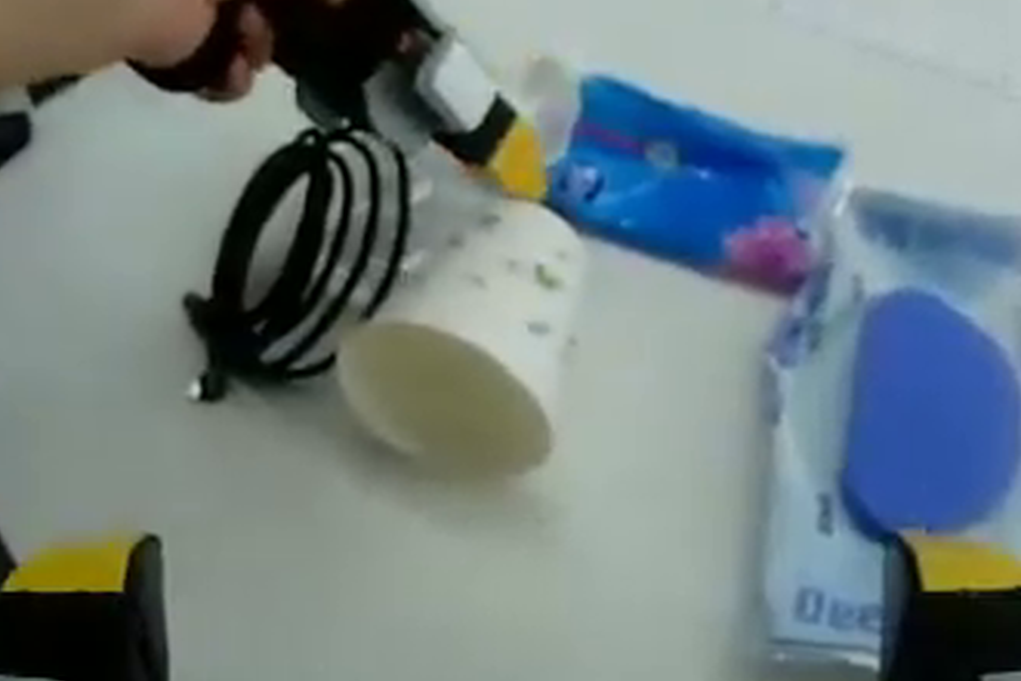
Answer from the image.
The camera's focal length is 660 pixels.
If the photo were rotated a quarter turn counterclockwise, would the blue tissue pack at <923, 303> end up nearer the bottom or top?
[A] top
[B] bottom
A
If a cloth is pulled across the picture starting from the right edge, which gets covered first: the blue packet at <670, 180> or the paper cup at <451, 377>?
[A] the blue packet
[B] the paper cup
A
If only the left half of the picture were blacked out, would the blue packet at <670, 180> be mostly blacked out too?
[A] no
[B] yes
A
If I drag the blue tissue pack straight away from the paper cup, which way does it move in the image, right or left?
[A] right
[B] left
A
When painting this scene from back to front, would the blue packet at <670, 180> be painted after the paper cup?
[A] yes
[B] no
B
